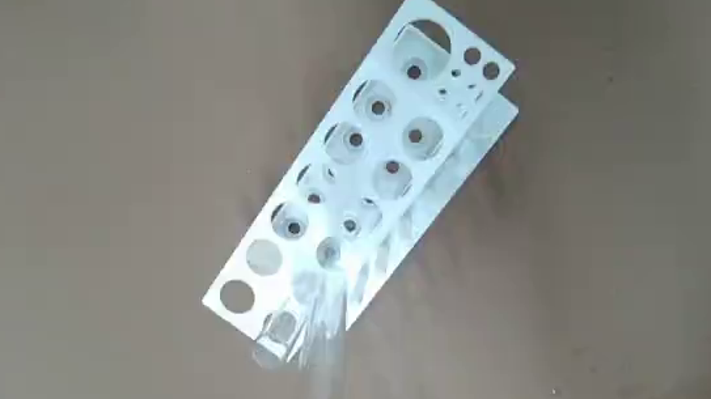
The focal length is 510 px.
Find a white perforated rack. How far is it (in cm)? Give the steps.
Position in the image: (362, 170)
Opposite edges: (261, 347), (476, 34)
Apparent span = sqrt((476 - 261)^2 + (347 - 34)^2) = 380 px
Physical span: about 22.2 cm
Distance = focal length * physical span / apparent span = 510 * 22.2 / 380 = 29.8 cm
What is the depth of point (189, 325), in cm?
43.9
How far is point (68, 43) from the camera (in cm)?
38.4
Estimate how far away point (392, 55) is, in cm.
27.7
